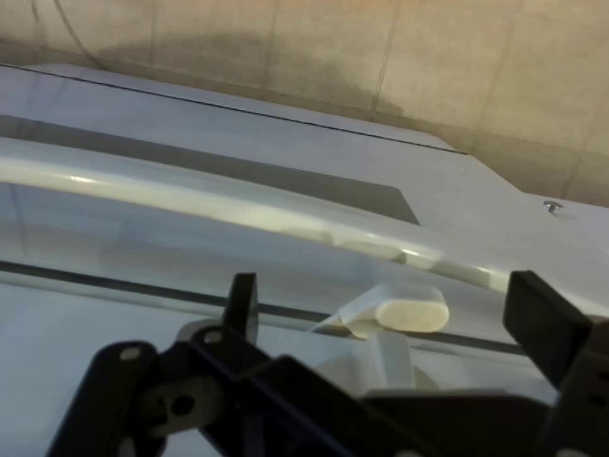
As far as I can tell, the oven handle at (172, 186) is 22.1cm from the camera.
The white knob at (392, 362) has a depth from the camera of 16.4cm.
In this image, the white switch at (413, 313) is behind the point at (282, 402) by roughly 11.0cm.
Comparing how far the point at (54, 237) and the point at (12, 386) are from the camera, the nearer is the point at (12, 386).
